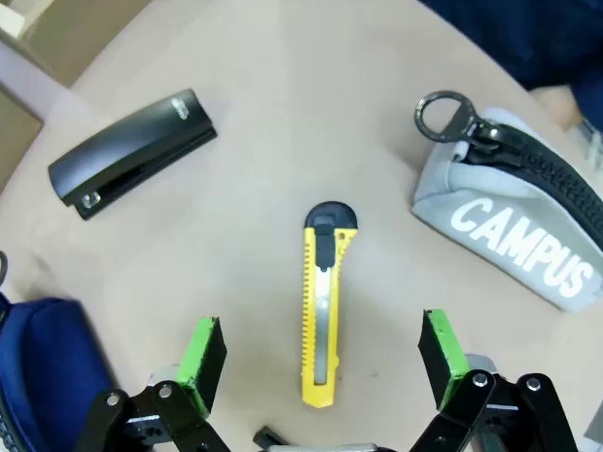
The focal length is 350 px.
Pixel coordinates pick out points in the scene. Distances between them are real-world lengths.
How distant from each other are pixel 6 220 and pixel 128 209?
12.2 cm

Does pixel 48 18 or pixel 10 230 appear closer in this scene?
pixel 48 18

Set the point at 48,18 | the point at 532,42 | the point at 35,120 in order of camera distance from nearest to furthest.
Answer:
the point at 48,18 < the point at 35,120 < the point at 532,42

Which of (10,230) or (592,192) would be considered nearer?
(592,192)

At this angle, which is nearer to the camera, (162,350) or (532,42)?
(162,350)

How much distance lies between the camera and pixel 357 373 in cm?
24.3

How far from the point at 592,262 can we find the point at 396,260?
175 mm

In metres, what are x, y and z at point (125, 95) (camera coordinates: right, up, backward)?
(-0.140, 0.105, -0.247)

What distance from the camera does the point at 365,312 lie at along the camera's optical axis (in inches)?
9.80

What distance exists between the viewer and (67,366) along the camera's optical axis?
0.599 ft

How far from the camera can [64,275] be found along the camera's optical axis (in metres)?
0.23

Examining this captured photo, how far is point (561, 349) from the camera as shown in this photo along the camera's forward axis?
267mm

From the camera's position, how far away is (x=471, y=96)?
11.13 inches

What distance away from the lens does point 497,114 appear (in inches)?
7.83

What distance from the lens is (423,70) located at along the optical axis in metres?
0.28

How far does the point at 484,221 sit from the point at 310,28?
0.692 feet

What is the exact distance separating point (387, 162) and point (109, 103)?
227 millimetres

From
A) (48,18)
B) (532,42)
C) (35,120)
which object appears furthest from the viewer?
(532,42)

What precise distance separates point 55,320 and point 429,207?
271 millimetres

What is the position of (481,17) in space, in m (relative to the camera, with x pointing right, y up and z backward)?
(0.193, 0.226, -0.298)

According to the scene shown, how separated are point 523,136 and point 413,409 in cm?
21.5

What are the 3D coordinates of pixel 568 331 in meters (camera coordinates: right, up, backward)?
(0.266, -0.104, -0.269)

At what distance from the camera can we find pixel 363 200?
259mm
